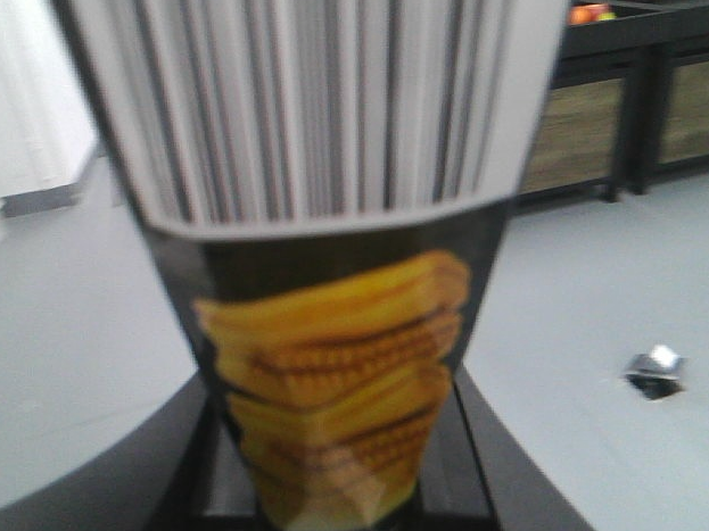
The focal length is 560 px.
Which is the more distant of the point at (151, 464) and the point at (695, 59)?
The point at (695, 59) is further.
The point at (524, 489) vs the point at (369, 266), which is nearer the lens?
That would be the point at (369, 266).
Along the viewing direction, how far away is the point at (339, 237)?
It's roughly 5.9 cm from the lens.
how far away is the point at (427, 328) from the camera in this shot
Approximately 6.8 cm.
Distance between the point at (339, 237) and the point at (236, 389) please
Roughly 2.7 cm in a straight line.
